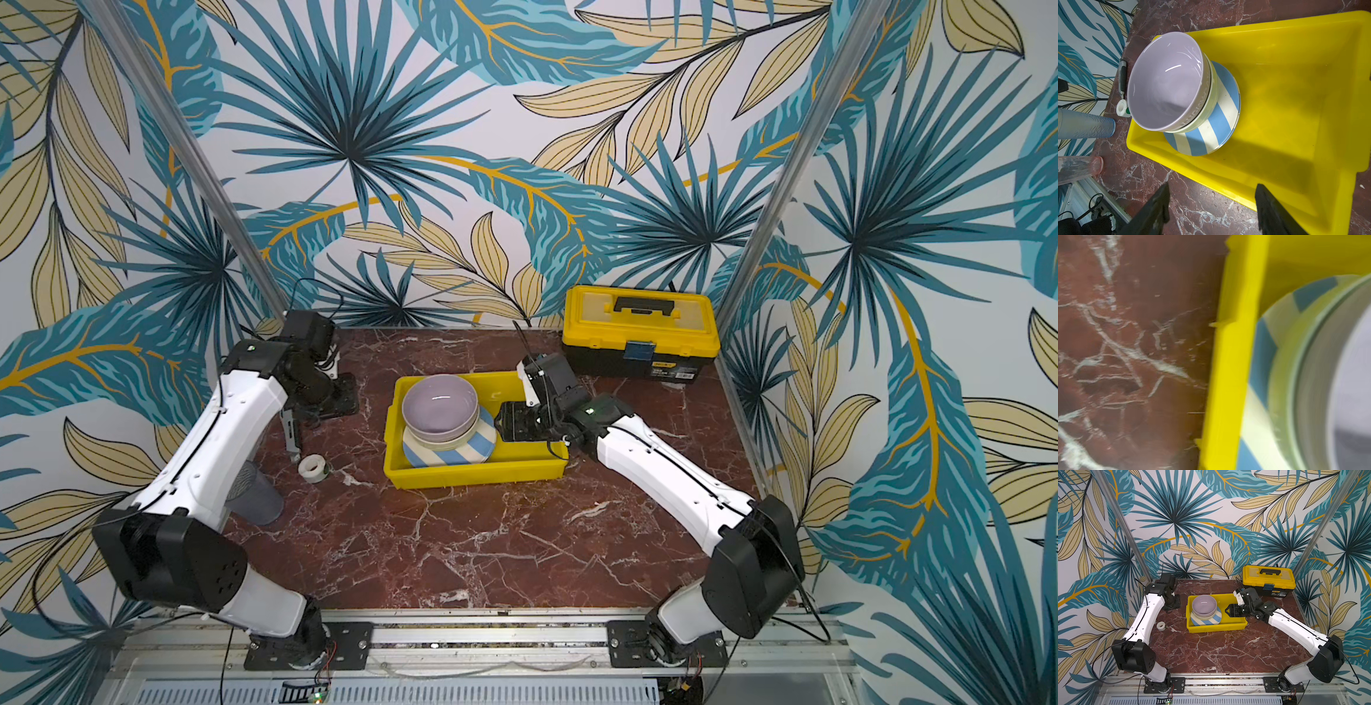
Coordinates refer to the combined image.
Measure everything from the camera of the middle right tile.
### What's the length of the vector from the table located at (1086, 287) to the spot at (1105, 451)?
Roughly 13.8 cm

### What is the distance between the camera and the table located at (1086, 287)?
Roughly 26.6 cm

### Determine the distance from the spot at (1189, 237) to the spot at (1126, 268).
Roughly 6.1 cm

### I want to know how far the spot at (1189, 237) is from the camera.
Roughly 29.0 cm

### What is the distance between the camera and the spot at (1227, 427)?
Roughly 20.2 cm

### Estimate the distance between the camera and the spot at (1105, 451).
Roughly 27.5 cm

### How far off is the spot at (1126, 268) from whoever took this picture?
Roughly 27.6 cm

